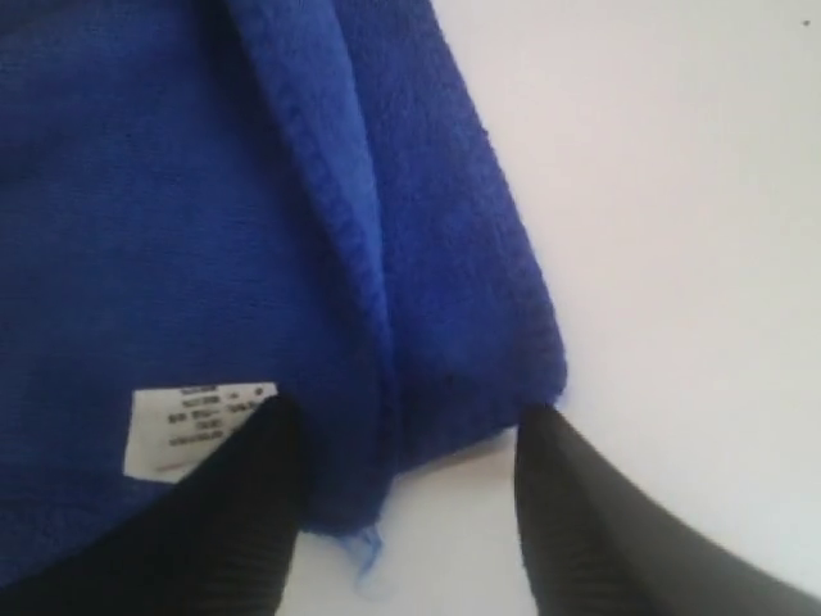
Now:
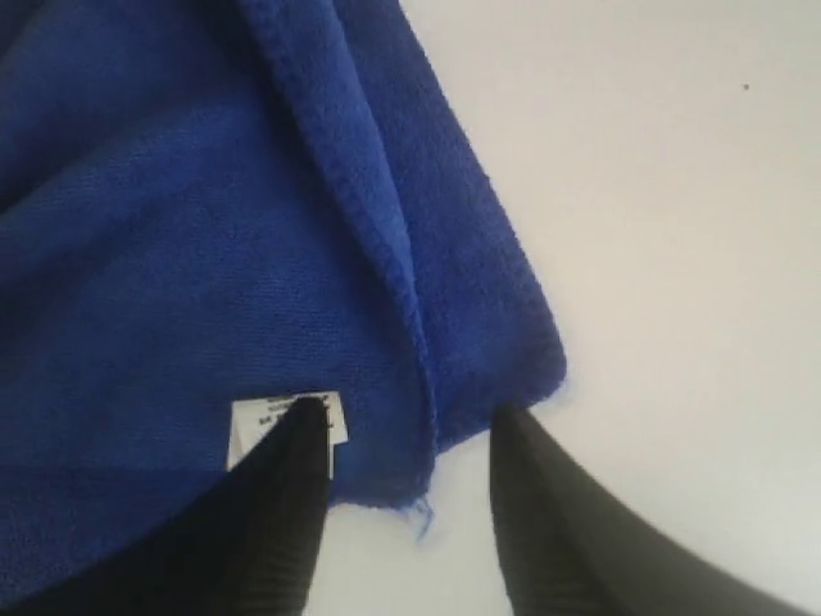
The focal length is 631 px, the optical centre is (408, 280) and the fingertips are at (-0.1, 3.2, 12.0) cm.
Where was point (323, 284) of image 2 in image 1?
[262, 246]
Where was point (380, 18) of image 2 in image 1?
out of view
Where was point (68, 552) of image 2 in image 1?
out of view
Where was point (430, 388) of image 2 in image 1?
[393, 390]
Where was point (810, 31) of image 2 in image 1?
out of view
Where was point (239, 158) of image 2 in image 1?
[166, 75]
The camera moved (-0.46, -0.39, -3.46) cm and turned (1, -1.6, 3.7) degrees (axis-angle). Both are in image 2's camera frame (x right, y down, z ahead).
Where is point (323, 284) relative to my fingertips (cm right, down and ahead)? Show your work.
Match in image 1: (262, 246)
Lens distortion: small
Corrected for the turn = (262, 246) rotated by (-1, 1.6, -3.7) degrees = (279, 266)
Shift in x = 279 - 323 = -44 px
Pixels from centre = 279 - 408 = -129 px
Depth = (focal length × move right - pixels from centre × move ahead) / shift = (631 × (-0.46) - (-129) × (-3.46)) / (-44) = (-290.26 - 446.34) / (-44) = -736.6 / (-44) = 16.7 cm
Right of the camera = (x - centre x) × depth / focal length = (323 - 408) × 16.7 / 631 = -2.2 cm
Down from the camera = (y - centre y) × depth / focal length = (284 - 280) × 16.7 / 631 = 0.1 cm
Offset = (right, down, depth) - fingertips = (-2.2, 0.1, 16.7) - (-0.1, 3.2, 12.0) = (-2.1, -3.1, 4.7) cm
Would the fingertips close on that exact spot? no
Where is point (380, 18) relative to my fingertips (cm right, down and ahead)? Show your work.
Match in image 1: out of view, so can't triangulate
Depth ≈ 18.4 cm
Right of the camera = (x - centre x) × depth / focal length = (380 - 408) × 18.4 / 631 = -0.8 cm
Down from the camera = (y - centre y) × depth / focal length = (18 - 280) × 18.4 / 631 = -7.6 cm
Offset = (right, down, depth) - fingertips = (-0.8, -7.6, 18.4) - (-0.1, 3.2, 12.0) = (-0.7, -10.8, 6.4) cm
Would the fingertips close on that exact spot? no
